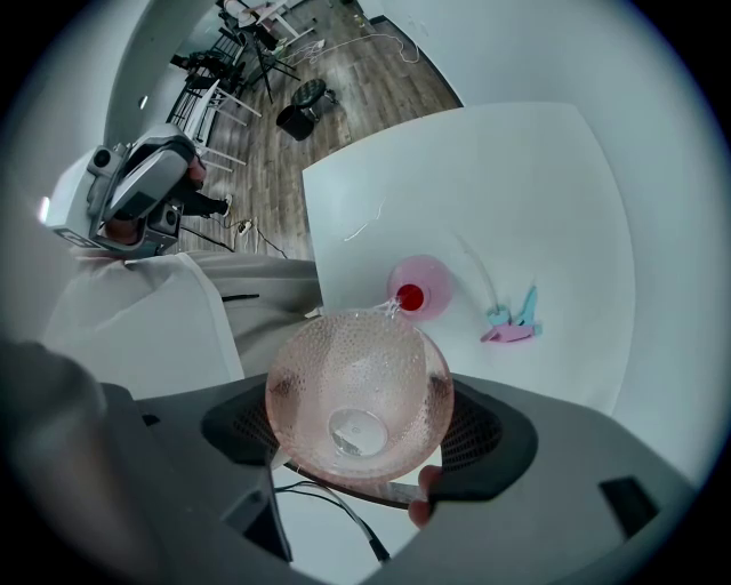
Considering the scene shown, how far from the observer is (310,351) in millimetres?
71

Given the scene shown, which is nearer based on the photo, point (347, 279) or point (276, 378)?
point (276, 378)

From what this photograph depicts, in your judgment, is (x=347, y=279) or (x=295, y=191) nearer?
(x=347, y=279)

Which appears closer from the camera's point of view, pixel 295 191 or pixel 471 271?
pixel 471 271

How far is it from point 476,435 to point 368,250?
0.282 meters

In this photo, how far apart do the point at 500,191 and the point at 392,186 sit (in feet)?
0.578

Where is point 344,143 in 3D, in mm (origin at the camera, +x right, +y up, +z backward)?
(-134, 1169, -1132)

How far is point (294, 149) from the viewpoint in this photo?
4.331 feet

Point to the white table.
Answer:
(536,182)

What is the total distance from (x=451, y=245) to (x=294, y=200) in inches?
58.95

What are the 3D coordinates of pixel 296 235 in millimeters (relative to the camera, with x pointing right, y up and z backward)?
(-541, 452, -1360)

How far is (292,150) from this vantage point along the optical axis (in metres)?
1.326

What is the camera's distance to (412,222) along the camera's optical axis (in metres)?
0.263

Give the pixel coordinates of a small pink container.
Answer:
[420, 286]

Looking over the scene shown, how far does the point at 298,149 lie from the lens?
130.1 cm

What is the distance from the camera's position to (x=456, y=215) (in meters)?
0.234

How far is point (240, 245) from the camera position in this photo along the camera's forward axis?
65.95 inches

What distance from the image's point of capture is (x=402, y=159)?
10.09 inches

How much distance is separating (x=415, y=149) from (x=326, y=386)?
355 millimetres
